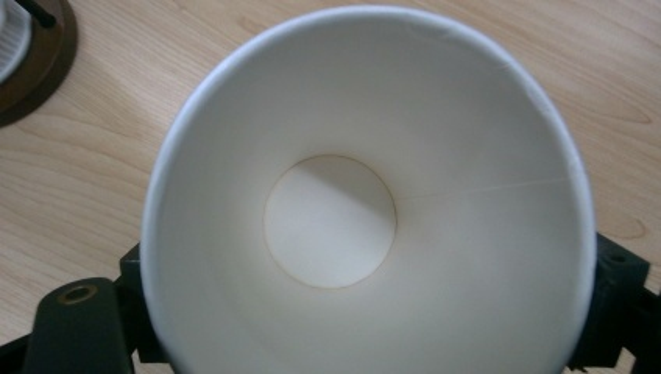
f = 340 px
Operator: From the camera, how far is the point at (123,74)?
Robot: 0.193 meters or so.
Operator: the depth at the point at (597,109)?
Robot: Maybe 0.194 meters.
Operator: Quick one: the point at (47,159) or the point at (334,264), which is farther out from the camera?
Robot: That's the point at (47,159).
Operator: Which one's nearer, the point at (359,194) or the point at (100,42)?
Robot: That's the point at (359,194).
Operator: Distance between the point at (597,109) and the point at (47,159) please
Robot: Around 0.309 meters.
Operator: Distance of the point at (643,273) from the lens?
Robot: Looks like 0.063 meters.
Operator: What's the length of the vector from the point at (334,264) to the point at (643,273)?
Robot: Best guess: 0.095 meters.
